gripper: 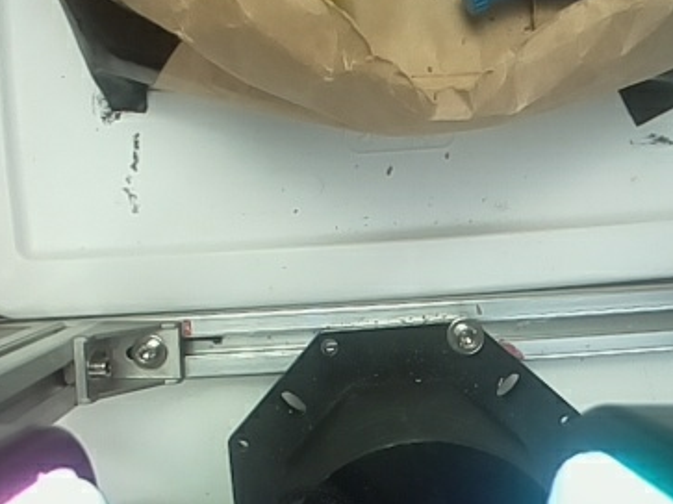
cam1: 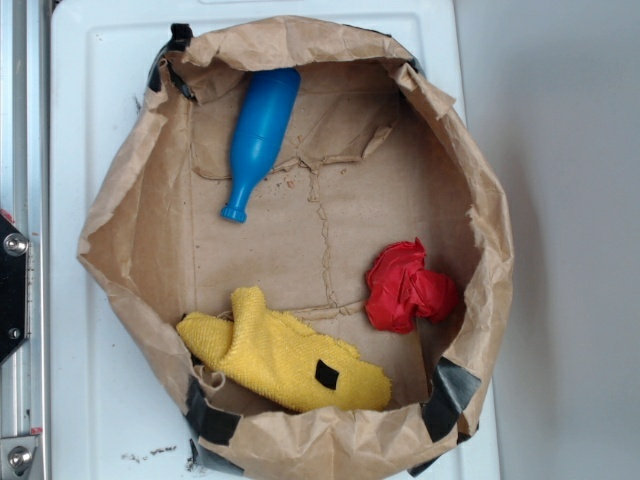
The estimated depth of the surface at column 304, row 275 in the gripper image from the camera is 28.5 centimeters.
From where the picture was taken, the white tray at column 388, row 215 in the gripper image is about 28.6 centimeters away.
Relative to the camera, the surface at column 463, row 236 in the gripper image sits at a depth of 28.5 centimeters.
